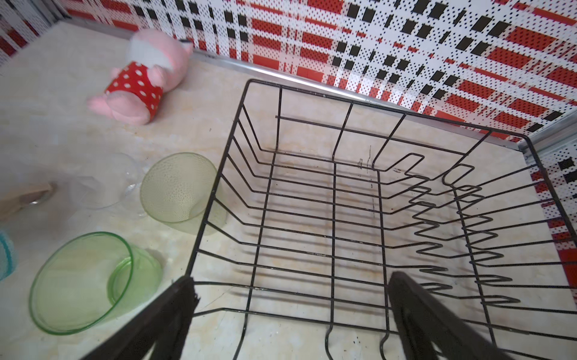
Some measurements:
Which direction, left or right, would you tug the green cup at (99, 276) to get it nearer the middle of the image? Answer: right
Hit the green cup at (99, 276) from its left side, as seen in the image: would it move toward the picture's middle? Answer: yes
